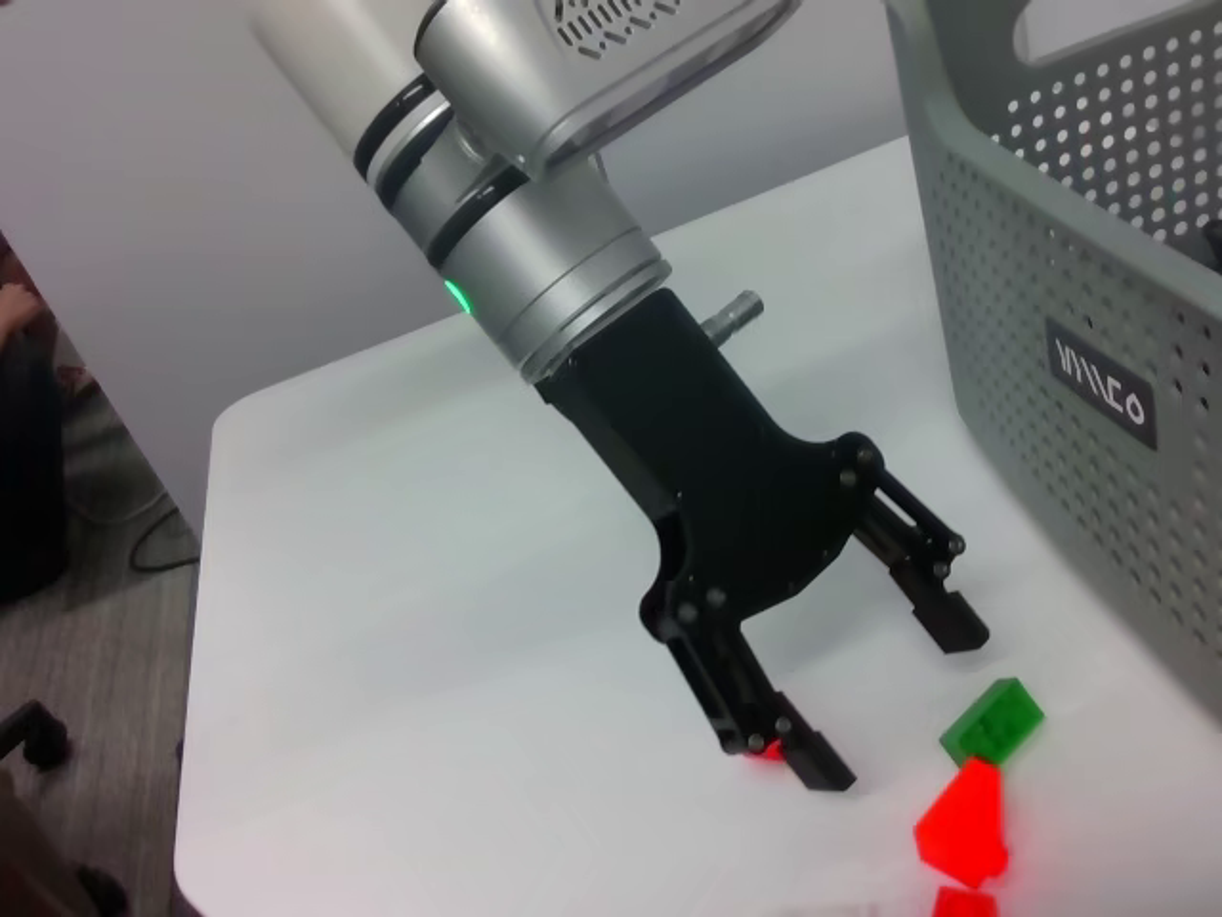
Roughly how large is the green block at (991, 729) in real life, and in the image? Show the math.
Actual size ≈ 3.3 cm
Opposite edges: (957, 764), (1027, 694)
Size in pixels = √((1027 - 957)² + (764 - 694)²) = 99 px
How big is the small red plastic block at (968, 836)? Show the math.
Actual size ≈ 2.8 cm
Opposite edges: (942, 870), (1001, 796)
Size in pixels = √((1001 - 942)² + (870 - 796)²) = 95 px
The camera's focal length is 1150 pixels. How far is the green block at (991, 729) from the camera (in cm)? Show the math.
Distance = focal length × actual size / size in pixels = 1150 × 3.3 / 99 = 38.3 cm
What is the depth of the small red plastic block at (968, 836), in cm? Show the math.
Distance = focal length × actual size / size in pixels = 1150 × 2.8 / 95 = 33.9 cm
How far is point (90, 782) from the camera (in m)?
1.651
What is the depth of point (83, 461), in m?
2.469
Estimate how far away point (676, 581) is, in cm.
32.9
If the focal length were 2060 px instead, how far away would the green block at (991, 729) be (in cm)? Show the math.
Distance = focal length × actual size / size in pixels = 2060 × 3.3 / 99 = 68.7 cm
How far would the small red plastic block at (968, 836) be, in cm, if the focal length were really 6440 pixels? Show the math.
Distance = focal length × actual size / size in pixels = 6440 × 2.8 / 95 = 189.8 cm
